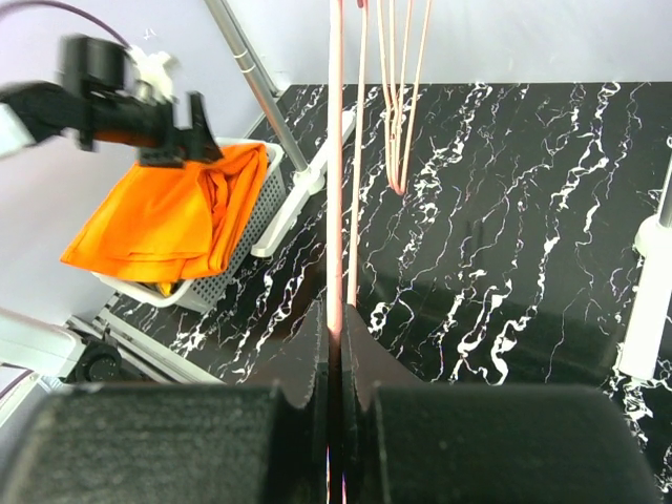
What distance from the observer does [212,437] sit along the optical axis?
0.03m

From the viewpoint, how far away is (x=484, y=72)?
0.78 meters

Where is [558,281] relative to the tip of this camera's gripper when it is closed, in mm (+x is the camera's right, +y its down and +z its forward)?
(278, 13, 368)

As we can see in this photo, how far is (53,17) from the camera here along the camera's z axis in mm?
710

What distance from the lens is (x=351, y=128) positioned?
33.36 inches

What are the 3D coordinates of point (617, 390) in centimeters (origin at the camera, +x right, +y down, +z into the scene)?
(29.2, 14.1, 42.8)

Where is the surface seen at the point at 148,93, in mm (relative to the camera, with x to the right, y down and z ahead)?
(-273, -232, 581)

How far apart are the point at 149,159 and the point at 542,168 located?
0.60 m

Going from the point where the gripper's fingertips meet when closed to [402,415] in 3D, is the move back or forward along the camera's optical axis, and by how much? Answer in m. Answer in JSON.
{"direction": "back", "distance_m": 0.117}

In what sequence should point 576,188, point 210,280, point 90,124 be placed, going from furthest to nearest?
point 210,280 → point 576,188 → point 90,124

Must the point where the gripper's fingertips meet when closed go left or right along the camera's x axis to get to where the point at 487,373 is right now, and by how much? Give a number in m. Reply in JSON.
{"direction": "right", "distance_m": 0.177}

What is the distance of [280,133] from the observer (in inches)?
27.45

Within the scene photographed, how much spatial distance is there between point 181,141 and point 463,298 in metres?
0.46

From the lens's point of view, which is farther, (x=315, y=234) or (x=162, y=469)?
(x=315, y=234)

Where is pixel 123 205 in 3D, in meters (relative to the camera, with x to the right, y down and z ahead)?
(-0.353, -0.084, 0.666)

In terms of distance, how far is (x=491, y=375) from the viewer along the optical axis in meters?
0.48

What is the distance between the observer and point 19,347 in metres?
0.49

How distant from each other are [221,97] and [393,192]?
1.859 ft

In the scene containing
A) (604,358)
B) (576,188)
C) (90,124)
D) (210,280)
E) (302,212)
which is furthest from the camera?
(302,212)

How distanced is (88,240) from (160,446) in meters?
0.73

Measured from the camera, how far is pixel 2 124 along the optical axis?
429 millimetres

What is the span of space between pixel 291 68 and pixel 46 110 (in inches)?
26.74

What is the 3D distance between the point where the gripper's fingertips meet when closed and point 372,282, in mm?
474

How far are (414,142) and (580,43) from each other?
11.86 inches

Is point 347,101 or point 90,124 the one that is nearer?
point 90,124

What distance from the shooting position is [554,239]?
0.55 metres

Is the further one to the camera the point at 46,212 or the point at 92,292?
the point at 92,292
